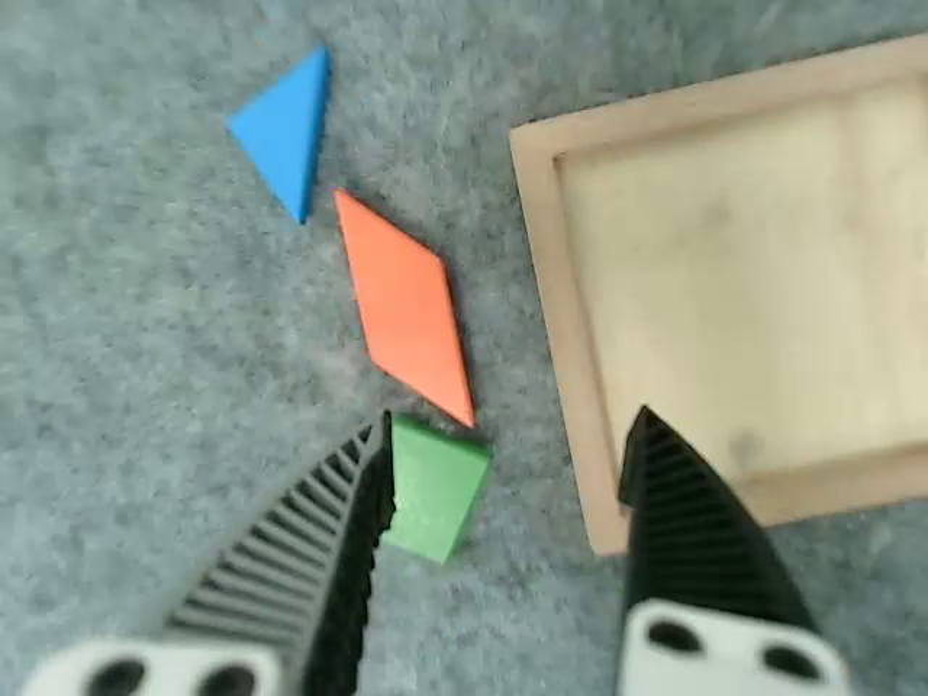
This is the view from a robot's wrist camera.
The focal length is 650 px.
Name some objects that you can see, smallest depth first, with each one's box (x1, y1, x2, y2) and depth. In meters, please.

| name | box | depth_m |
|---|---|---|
| blue triangle block | [228, 46, 329, 223] | 0.180 |
| orange parallelogram block | [335, 190, 474, 426] | 0.182 |
| wooden tray | [510, 36, 928, 554] | 0.183 |
| green block | [383, 416, 489, 563] | 0.187 |

